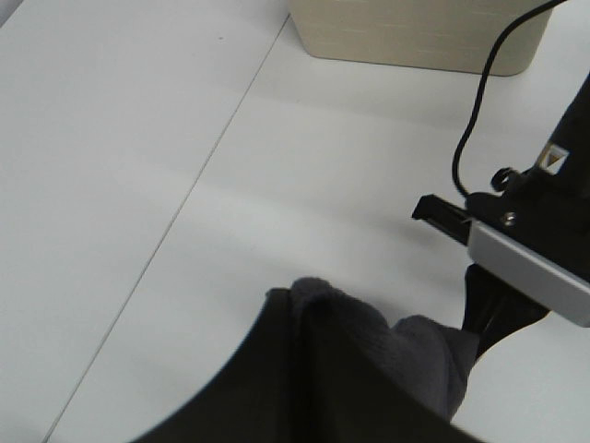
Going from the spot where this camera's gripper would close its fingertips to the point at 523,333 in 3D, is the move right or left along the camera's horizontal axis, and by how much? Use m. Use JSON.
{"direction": "right", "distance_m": 0.228}

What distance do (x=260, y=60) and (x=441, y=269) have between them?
41.8 centimetres

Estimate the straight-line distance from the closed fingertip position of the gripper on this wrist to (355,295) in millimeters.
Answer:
403

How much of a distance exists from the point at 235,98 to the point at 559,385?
0.536 m

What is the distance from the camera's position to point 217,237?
1.932 feet

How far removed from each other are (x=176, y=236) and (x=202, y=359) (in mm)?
165

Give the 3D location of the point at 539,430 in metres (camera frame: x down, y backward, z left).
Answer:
(0.209, -0.417, -0.224)

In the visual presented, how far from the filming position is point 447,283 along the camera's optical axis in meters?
0.493

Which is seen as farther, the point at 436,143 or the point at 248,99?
the point at 248,99

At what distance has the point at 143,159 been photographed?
67.9 centimetres

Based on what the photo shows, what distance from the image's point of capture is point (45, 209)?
682 millimetres

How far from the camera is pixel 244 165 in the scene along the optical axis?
0.629 m

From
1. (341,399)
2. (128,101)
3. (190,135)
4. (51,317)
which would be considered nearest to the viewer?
(341,399)

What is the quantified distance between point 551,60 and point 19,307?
765 millimetres

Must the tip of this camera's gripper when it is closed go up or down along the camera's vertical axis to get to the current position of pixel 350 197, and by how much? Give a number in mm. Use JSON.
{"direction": "up", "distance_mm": 37}

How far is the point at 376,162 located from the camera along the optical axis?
57.9 centimetres

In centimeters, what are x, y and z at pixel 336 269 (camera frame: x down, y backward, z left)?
(7.9, -53.1, -5.0)

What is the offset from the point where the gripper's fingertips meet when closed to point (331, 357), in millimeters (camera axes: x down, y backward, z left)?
(-3, 37, -7)

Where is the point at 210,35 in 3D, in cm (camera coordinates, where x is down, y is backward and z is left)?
(-27.6, -76.2, 13.8)

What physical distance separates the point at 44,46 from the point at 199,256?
571 millimetres

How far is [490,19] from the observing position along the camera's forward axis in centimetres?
50.4

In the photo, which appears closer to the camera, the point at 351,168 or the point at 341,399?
the point at 341,399

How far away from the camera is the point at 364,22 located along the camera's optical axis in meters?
0.576

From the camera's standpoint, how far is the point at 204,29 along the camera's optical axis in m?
0.773

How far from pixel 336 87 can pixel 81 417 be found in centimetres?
52.7

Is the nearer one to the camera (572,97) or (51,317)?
(572,97)

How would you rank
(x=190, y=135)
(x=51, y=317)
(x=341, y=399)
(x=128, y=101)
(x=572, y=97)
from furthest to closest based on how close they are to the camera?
(x=128, y=101)
(x=190, y=135)
(x=51, y=317)
(x=572, y=97)
(x=341, y=399)
